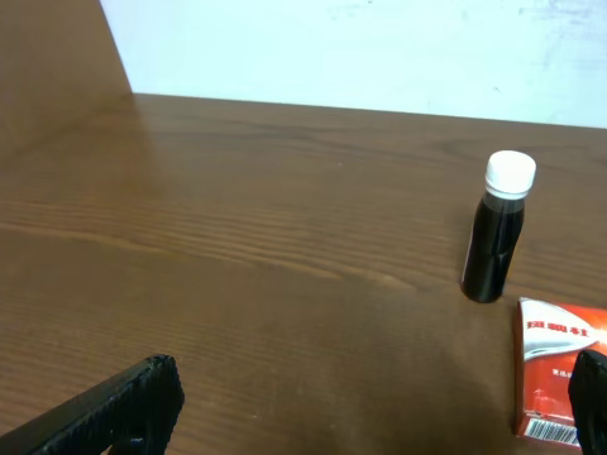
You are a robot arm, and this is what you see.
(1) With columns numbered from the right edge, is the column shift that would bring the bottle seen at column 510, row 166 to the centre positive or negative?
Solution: Positive.
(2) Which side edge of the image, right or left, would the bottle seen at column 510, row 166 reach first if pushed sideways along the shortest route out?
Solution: Right.
